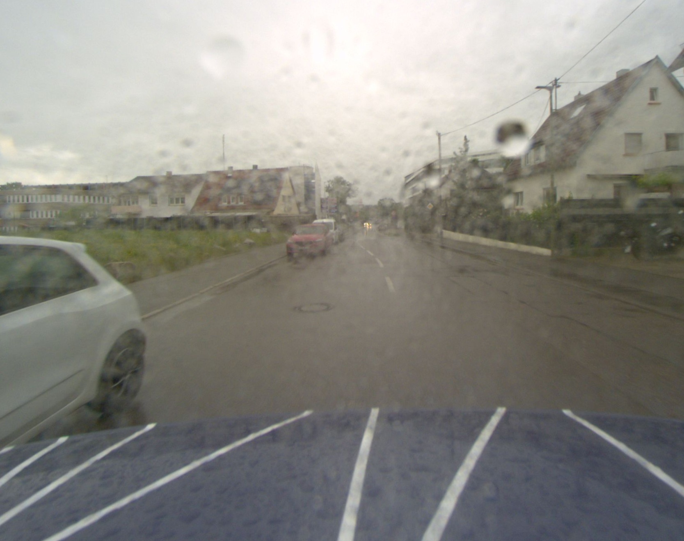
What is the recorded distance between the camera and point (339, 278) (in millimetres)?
11047

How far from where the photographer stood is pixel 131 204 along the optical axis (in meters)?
53.6

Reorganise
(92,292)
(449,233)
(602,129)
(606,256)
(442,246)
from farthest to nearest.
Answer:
(449,233) → (442,246) → (602,129) → (606,256) → (92,292)

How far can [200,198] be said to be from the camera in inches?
2035

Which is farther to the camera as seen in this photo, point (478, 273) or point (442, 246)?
point (442, 246)

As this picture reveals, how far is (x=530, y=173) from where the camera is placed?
23195 millimetres

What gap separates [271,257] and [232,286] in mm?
7253

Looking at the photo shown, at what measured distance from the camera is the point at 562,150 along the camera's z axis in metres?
19.6

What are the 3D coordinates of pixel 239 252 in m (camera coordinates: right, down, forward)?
(-5.12, -1.04, 19.55)

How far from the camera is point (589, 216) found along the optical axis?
40.8ft

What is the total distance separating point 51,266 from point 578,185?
2136 centimetres

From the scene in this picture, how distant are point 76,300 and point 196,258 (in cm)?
1277

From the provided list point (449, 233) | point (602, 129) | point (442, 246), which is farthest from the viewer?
point (449, 233)

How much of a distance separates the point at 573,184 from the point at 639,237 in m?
9.69

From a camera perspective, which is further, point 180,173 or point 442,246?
point 180,173

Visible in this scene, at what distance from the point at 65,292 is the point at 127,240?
2363cm

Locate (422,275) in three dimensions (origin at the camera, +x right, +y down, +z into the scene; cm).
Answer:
(232, 13, 1065)

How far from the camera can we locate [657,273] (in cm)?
860

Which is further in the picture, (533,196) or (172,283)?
(533,196)

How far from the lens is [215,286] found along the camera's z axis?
411 inches

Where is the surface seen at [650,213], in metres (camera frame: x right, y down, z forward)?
(11.08, -2.00, 12.28)

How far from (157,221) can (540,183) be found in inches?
1745

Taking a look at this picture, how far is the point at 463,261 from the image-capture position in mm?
13842
